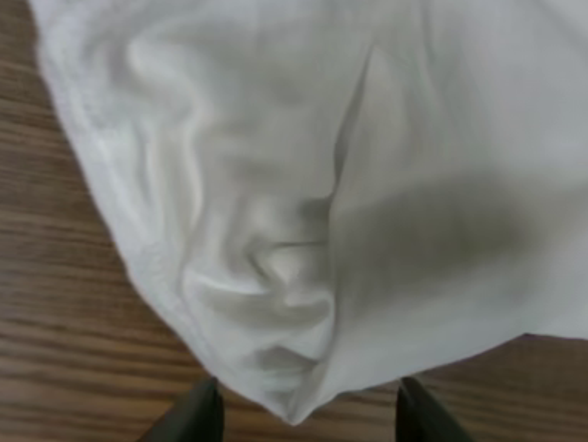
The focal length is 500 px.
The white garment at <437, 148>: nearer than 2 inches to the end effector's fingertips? No
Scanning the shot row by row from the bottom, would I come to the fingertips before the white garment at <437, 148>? Yes
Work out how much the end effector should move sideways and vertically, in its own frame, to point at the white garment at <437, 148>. Right 1.5 inches; up 1.0 inches
